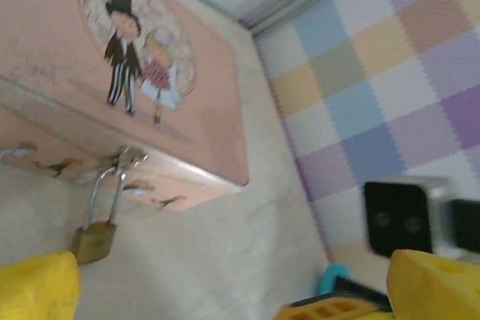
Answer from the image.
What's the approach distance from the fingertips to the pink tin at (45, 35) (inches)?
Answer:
5.5 inches ahead.
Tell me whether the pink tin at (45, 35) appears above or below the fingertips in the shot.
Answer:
In the shot, the pink tin at (45, 35) is above the fingertips.
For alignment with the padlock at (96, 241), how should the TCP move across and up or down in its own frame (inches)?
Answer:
The in-plane displacement from the gripper axis to the padlock at (96, 241) amounts to 3.7 inches left and 4.1 inches down.
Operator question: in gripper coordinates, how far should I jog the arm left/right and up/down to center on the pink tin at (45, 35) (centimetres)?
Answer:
The gripper should go 10.7 centimetres left and 3.6 centimetres up.
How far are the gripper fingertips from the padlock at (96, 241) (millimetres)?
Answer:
Roughly 187 millimetres.
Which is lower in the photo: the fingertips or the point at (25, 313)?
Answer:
In the photo, the point at (25, 313) appears lower than the fingertips.
